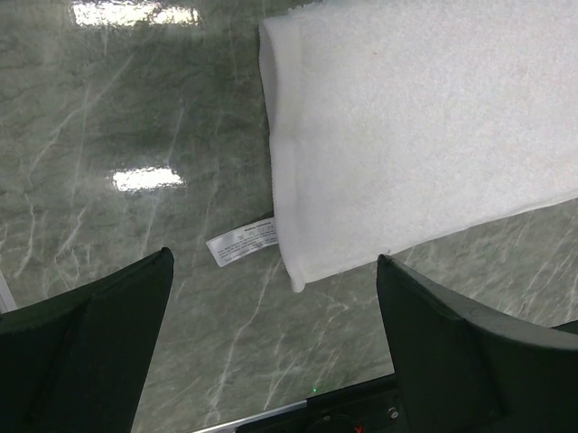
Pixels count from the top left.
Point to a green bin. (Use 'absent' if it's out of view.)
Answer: absent
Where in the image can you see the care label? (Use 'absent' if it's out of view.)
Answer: <242, 244>
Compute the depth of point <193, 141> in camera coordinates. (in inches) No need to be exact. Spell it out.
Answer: nine inches
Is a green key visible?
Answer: nope
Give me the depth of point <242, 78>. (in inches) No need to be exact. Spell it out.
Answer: nine inches
